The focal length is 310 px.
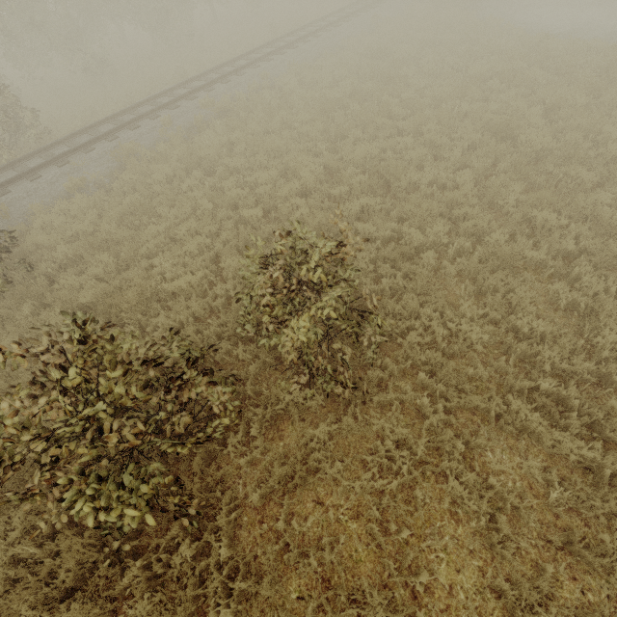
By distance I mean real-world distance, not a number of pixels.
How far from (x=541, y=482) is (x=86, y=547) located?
5.88 meters

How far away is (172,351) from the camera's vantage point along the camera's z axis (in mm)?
3803

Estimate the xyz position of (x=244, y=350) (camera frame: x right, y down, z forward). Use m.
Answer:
(-1.19, 0.78, 5.72)

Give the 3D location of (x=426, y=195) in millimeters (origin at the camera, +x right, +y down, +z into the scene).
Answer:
(2991, -2869, 7812)

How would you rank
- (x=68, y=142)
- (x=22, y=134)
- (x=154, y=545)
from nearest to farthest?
(x=154, y=545)
(x=68, y=142)
(x=22, y=134)

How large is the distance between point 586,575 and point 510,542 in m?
0.74

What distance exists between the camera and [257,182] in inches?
374

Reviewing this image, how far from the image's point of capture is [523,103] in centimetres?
923

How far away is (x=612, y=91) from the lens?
31.0 feet

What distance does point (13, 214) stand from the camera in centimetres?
962

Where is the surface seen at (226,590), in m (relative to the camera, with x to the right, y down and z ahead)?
(-0.99, 3.37, 3.69)

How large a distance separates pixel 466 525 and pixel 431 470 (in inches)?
26.5

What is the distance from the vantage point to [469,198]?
699 centimetres

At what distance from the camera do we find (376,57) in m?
14.2

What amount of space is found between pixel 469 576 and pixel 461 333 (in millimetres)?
3111

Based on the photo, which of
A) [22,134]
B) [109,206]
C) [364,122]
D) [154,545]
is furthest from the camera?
[22,134]

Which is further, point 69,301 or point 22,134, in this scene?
point 22,134

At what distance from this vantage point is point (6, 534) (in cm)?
425

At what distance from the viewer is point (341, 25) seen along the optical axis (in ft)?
58.6

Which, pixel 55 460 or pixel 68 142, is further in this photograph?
pixel 68 142

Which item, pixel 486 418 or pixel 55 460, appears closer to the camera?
pixel 55 460

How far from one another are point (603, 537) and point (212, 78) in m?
19.3

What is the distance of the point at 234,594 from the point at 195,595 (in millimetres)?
564
